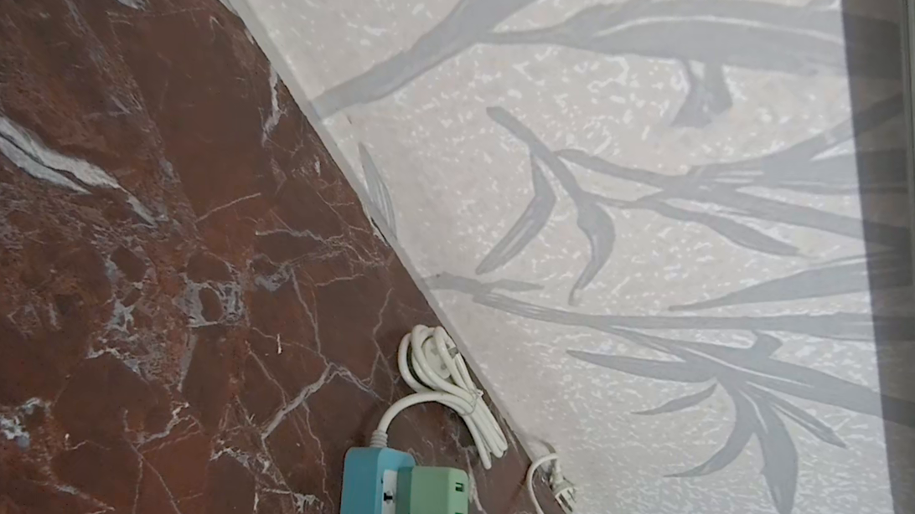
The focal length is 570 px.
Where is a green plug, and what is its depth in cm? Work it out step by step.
Position in the image: (434, 490)
Edge pixels: (395, 500), (468, 503)
Size in pixels = sqrt((468 - 395)^2 + (503 - 500)^2) = 73 px
Physical size ≈ 5.1 cm
Depth = focal length * physical size / size in pixels = 570 * 5.1 / 73 = 39.8 cm
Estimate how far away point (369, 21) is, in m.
0.43
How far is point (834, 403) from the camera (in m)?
0.55
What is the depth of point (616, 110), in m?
0.42
